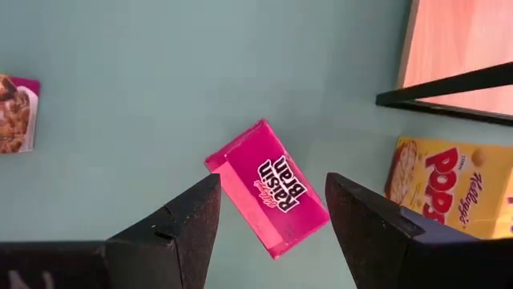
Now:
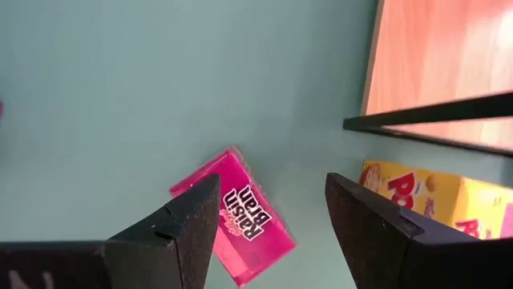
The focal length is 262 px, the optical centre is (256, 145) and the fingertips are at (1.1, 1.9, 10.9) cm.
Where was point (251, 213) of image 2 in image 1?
[286, 185]
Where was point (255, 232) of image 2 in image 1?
[290, 204]
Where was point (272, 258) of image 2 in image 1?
[307, 230]
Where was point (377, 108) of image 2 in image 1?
[416, 79]
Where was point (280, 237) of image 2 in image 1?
[315, 209]
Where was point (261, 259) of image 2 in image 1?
[296, 232]
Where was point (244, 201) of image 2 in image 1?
[278, 172]
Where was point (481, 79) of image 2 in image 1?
out of view
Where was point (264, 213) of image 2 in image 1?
[299, 184]
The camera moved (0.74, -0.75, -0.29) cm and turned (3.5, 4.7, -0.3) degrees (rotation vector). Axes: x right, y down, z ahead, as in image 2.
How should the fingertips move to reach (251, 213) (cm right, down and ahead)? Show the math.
Match in image 1: (286, 185)
Lens distortion: small
Corrected for the turn = (286, 185) rotated by (-3.5, -4.7, 0.3) degrees = (264, 201)
Disparity in x = 264 − 251 = 13 px
Pixels from centre = 264 − 256 = 8 px
Depth = (focal length × move right − pixels from centre × move ahead) ÷ disparity = (262 × 0.74 − 8 × (-0.29)) ÷ 13 = (193.88 − (-2.32)) ÷ 13 = 196.2 ÷ 13 = 15.1 cm
Right of the camera = (x − centre x) × depth ÷ focal length = (251 − 256) × 15.1 ÷ 262 = -0.3 cm
Down from the camera = (y − centre y) × depth ÷ focal length = (213 − 145) × 15.1 ÷ 262 = 3.9 cm
Offset = (right, down, depth) − fingertips = (-0.3, 3.9, 15.1) − (1.1, 1.9, 10.9) = (-1.4, 2.0, 4.2) cm
Would the fingertips close on that exact spot? no
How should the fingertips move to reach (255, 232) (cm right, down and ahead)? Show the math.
Match in image 1: (290, 204)
Lens distortion: small
Corrected for the turn = (290, 204) rotated by (-3.5, -4.7, 0.3) degrees = (268, 221)
Disparity in x = 268 − 255 = 13 px
Pixels from centre = 268 − 256 = 12 px
Depth = (focal length × move right − pixels from centre × move ahead) ÷ disparity = (262 × 0.74 − 12 × (-0.29)) ÷ 13 = (193.88 − (-3.48)) ÷ 13 = 197.36 ÷ 13 = 15.2 cm
Right of the camera = (x − centre x) × depth ÷ focal length = (255 − 256) × 15.2 ÷ 262 = -0.1 cm
Down from the camera = (y − centre y) × depth ÷ focal length = (232 − 145) × 15.2 ÷ 262 = 5.0 cm
Offset = (right, down, depth) − fingertips = (-0.1, 5.0, 15.2) − (1.1, 1.9, 10.9) = (-1.2, 3.1, 4.3) cm
Would the fingertips close on that exact spot? no
